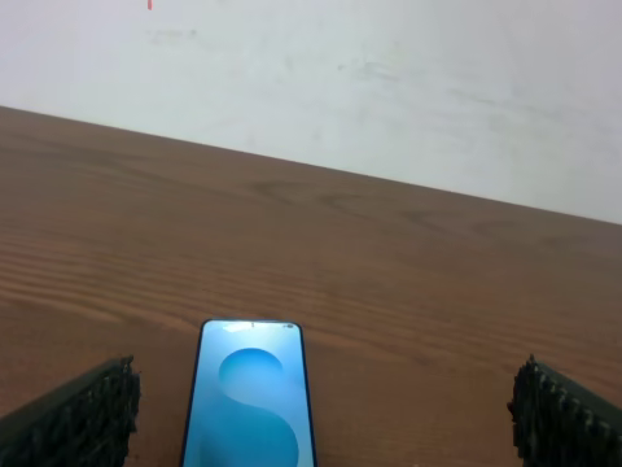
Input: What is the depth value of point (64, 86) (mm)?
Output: 563 millimeters
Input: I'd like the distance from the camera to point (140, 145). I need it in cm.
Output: 56.0 centimeters
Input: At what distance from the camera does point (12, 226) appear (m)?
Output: 0.383 meters
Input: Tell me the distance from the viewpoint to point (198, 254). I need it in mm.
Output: 396 millimeters
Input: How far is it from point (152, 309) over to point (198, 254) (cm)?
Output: 7.9 centimeters
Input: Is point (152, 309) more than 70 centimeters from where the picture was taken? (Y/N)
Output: N
